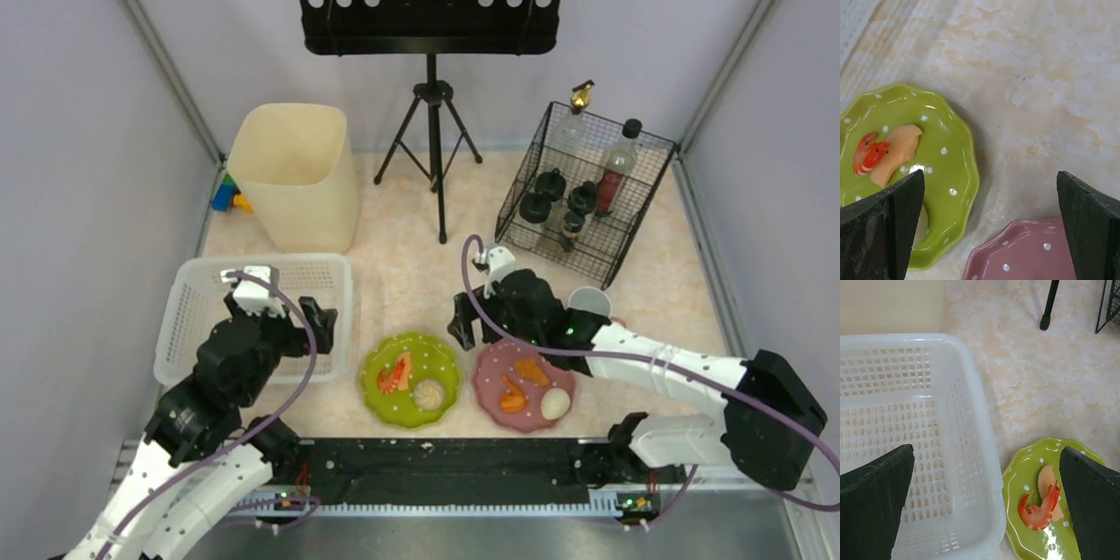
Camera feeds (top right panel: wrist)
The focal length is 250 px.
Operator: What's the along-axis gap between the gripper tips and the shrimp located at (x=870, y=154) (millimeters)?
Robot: Around 72 mm forward.
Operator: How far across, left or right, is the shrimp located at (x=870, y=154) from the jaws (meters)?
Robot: Roughly 0.123 m left.
